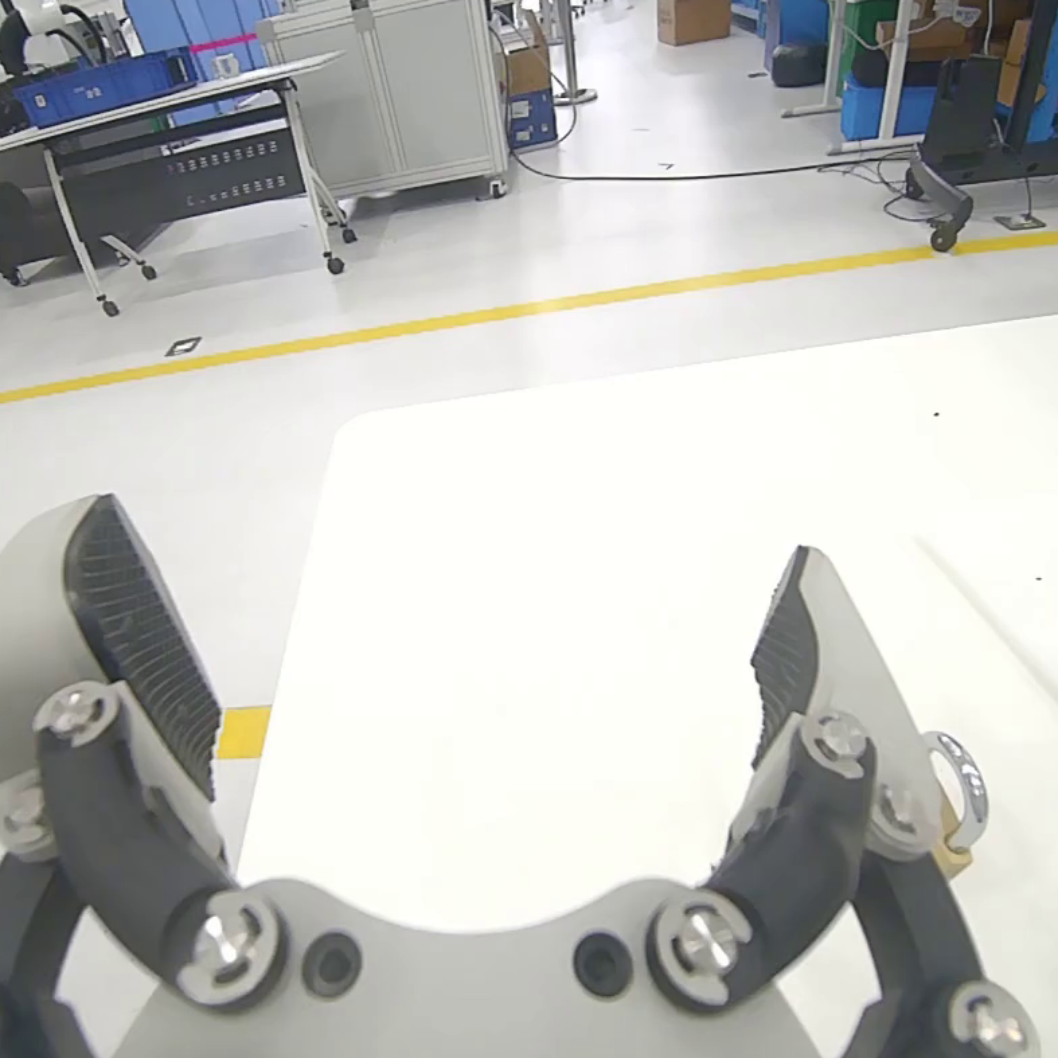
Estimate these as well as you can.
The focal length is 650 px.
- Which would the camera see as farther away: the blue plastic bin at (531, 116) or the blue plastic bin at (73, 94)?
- The blue plastic bin at (531, 116) is the more distant one.
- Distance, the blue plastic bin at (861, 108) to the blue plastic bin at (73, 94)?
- Looks like 313.9 cm.
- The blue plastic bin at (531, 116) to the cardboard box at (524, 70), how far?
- I'd say 21.7 cm.
